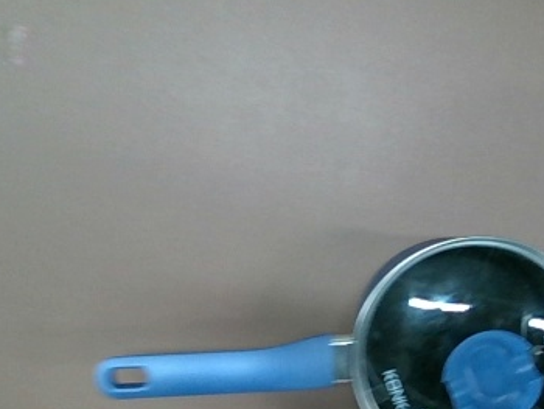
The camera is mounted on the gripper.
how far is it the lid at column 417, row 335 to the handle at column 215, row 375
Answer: It comes to 0.141 m.
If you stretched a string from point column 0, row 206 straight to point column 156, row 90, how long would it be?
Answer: The distance is about 0.162 m.
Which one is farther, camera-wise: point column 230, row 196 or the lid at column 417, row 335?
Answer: Probably point column 230, row 196.
